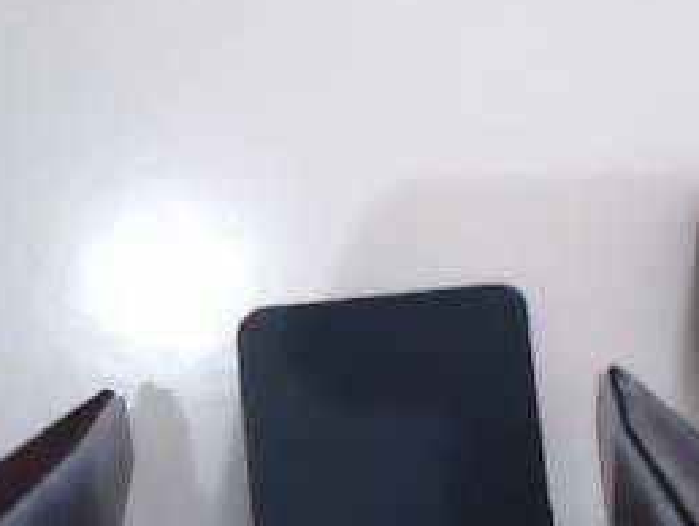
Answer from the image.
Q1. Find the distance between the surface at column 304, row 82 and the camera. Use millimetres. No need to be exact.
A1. 147

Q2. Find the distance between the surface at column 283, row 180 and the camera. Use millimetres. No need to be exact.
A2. 148

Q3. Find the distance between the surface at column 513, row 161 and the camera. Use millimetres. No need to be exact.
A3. 144

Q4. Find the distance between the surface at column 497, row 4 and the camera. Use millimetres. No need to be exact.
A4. 145

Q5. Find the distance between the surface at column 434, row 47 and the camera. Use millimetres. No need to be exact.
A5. 145

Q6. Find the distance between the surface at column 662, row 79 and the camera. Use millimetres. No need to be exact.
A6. 142

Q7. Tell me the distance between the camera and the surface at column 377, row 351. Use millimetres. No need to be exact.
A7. 134

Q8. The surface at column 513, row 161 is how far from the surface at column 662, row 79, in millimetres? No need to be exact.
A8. 20

